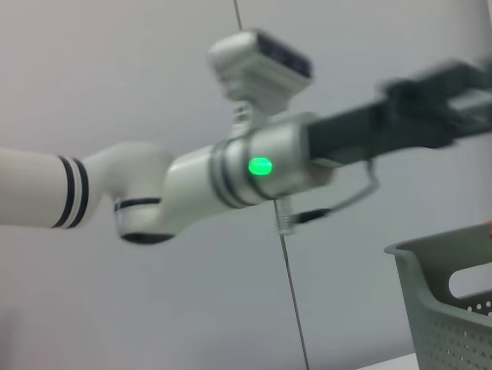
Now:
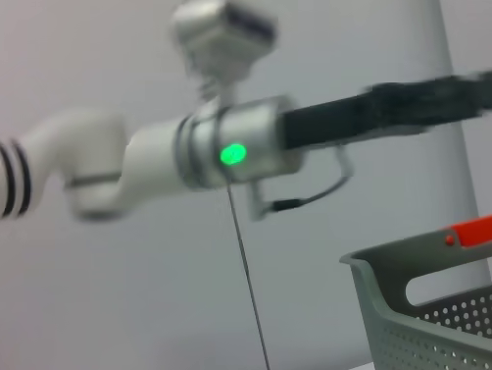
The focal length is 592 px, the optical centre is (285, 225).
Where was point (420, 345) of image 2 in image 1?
[466, 336]
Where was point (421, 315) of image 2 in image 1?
[465, 307]
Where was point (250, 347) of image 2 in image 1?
[289, 336]
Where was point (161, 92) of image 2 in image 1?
[207, 84]
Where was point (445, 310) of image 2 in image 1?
[488, 303]
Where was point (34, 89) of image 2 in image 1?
[87, 81]
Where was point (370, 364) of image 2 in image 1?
[412, 355]
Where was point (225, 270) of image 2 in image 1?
[267, 259]
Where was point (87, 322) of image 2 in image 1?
[134, 306]
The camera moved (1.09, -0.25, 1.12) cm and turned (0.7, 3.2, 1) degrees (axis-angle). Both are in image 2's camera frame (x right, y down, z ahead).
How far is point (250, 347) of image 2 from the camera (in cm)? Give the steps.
Match in image 1: (289, 336)
Lens distortion: small
Without the rotation = (289, 336) rotated by (-0.7, -3.2, -1) degrees = (258, 344)
Parallax in x = 258 - 250 = 8 px, too small to triangulate
Depth by eye ≈ 82.4 cm
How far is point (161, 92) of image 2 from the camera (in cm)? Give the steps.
Match in image 1: (207, 84)
Lens distortion: small
Without the rotation = (207, 84) rotated by (-0.7, -3.2, -1) degrees = (171, 92)
Parallax in x = 171 - 161 = 10 px
Pixels from centre = 171 - 285 = -114 px
Depth = (focal length * move right - pixels from centre * move ahead) / parallax = (592 * 1.09 - (-114) * 1.12) / 10 = (645.28 - (-127.68)) / 10 = 772.96 / 10 = 77.3 cm
